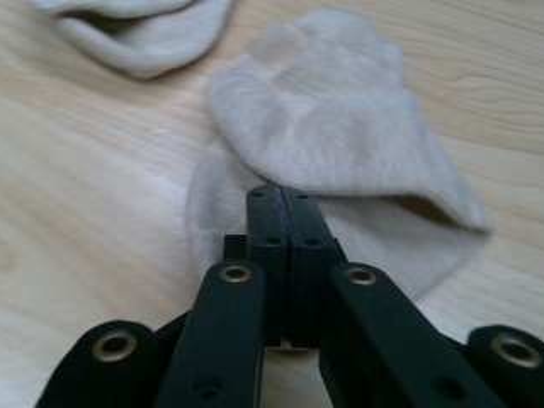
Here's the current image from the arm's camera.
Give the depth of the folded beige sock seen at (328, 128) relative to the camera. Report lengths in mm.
119 mm

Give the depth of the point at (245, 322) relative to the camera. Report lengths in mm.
58 mm

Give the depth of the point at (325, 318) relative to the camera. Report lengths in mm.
76 mm

